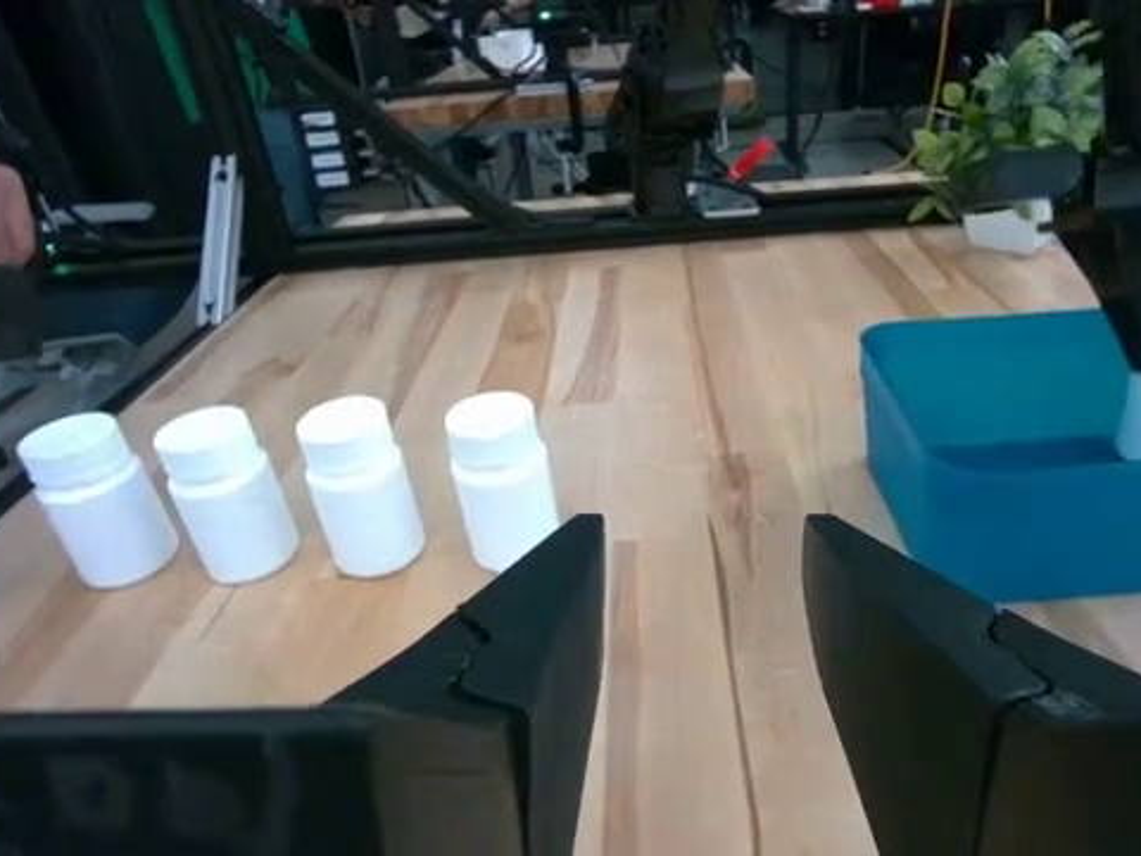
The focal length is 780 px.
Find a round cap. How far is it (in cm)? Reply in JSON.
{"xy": [72, 450], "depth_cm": 31.6}
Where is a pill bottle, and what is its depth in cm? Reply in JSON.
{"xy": [93, 491], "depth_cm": 32.4}
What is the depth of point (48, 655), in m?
0.313
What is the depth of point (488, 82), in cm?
167.3
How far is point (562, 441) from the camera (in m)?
0.428
